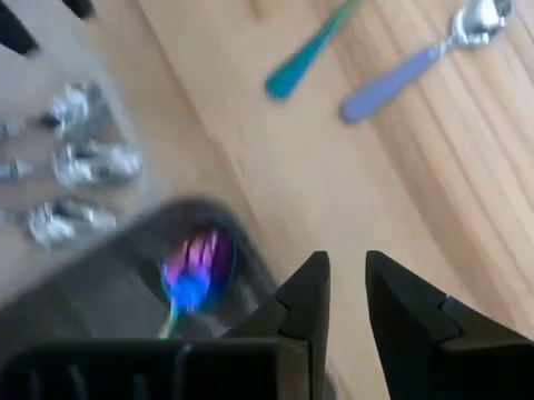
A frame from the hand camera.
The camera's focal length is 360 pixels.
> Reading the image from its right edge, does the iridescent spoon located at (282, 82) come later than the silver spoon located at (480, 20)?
Yes
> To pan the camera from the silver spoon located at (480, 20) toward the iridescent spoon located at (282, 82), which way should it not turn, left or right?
Right
